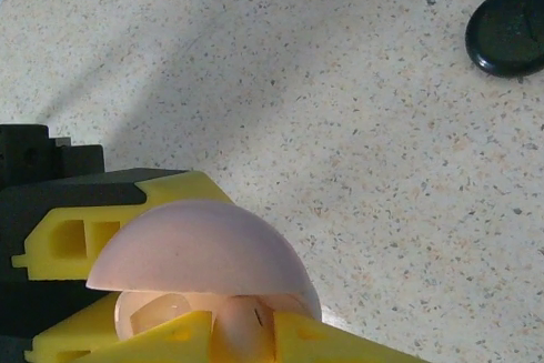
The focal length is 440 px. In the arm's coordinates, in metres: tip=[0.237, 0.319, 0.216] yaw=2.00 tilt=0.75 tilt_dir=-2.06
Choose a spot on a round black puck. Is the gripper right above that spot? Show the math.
Round black puck: pixel (517, 33)
Spot straight below the gripper: (243, 333)
Offset right in the image ≈ 0.067 m
Offset up in the image ≈ 0.121 m
Image right, in the arm's axes = (cos(yaw), sin(yaw)) = (cos(2.00), sin(2.00)) = (-0.416, 0.909)
Image up, in the arm's axes = (-sin(yaw), cos(yaw)) = (-0.909, -0.416)
Move = offset right · image right + offset up · image up = 0.067 · (-0.416, 0.909) + 0.121 · (-0.909, -0.416) = (-0.138, 0.011) m
Target = tip + move = (0.237, 0.319) + (-0.138, 0.011) = (0.099, 0.330) m
Length of the move = √((-0.138)² + 0.011²) = 0.138 m
Lined up (within 0.02 m)? 0.138 ≥ 0.02, so no
